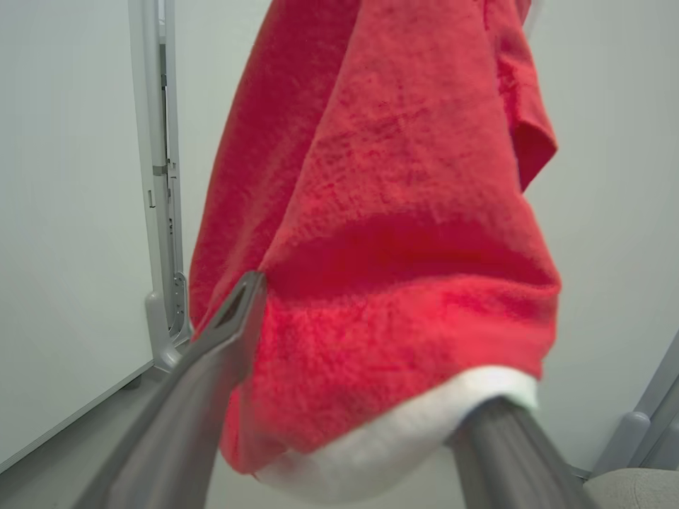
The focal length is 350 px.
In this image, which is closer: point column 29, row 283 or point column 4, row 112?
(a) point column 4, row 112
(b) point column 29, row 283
(a)
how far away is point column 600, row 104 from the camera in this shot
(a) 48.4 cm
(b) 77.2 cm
(a)
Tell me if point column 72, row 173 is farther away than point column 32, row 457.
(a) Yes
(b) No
(b)
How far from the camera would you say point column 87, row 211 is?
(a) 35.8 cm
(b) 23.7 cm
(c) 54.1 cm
(c)
